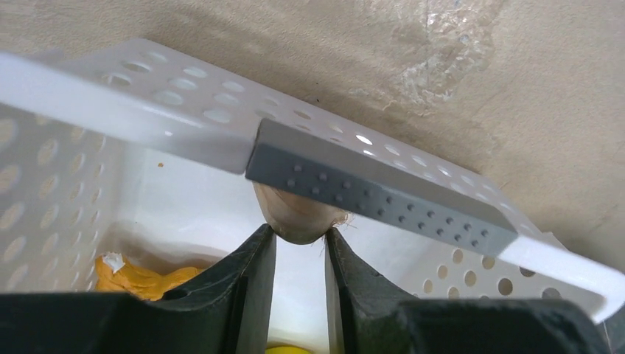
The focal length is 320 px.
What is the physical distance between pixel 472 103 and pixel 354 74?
0.206 feet

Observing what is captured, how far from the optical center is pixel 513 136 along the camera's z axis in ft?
0.564

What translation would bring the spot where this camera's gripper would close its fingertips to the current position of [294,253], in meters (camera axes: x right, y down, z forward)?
(-0.007, 0.025, 0.063)

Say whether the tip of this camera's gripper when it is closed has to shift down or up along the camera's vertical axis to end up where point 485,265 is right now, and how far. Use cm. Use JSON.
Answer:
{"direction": "down", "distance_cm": 2.2}

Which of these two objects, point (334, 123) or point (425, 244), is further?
point (425, 244)

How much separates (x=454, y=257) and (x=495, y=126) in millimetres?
79

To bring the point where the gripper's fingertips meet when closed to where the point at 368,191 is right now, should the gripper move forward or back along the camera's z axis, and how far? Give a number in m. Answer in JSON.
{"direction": "back", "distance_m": 0.069}

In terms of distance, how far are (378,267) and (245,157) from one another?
0.176 m

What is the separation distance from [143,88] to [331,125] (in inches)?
2.98

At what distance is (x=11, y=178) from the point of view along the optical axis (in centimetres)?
8.9

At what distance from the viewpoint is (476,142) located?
0.566 ft

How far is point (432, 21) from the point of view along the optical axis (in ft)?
0.450

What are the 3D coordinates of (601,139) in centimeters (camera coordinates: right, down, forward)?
(15.9, -2.2, 17.6)

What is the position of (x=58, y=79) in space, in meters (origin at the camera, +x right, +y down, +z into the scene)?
(-0.050, -0.019, 0.061)

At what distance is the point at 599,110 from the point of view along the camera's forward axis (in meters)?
0.165

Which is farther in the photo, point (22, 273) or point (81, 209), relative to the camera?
point (81, 209)

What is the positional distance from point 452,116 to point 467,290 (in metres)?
0.095

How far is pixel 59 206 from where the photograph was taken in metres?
0.119

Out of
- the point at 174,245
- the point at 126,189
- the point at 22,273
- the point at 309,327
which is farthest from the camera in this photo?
the point at 309,327

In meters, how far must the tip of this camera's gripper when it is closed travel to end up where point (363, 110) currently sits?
0.067

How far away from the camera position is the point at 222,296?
6.9 cm

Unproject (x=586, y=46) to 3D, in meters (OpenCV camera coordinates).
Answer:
(0.126, -0.062, 0.146)

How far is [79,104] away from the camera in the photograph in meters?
0.063

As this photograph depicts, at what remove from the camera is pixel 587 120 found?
0.169 m

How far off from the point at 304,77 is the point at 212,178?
7.4 centimetres

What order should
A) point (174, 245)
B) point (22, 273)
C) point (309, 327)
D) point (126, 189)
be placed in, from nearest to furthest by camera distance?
point (22, 273) < point (126, 189) < point (174, 245) < point (309, 327)

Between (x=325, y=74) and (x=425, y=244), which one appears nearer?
(x=325, y=74)
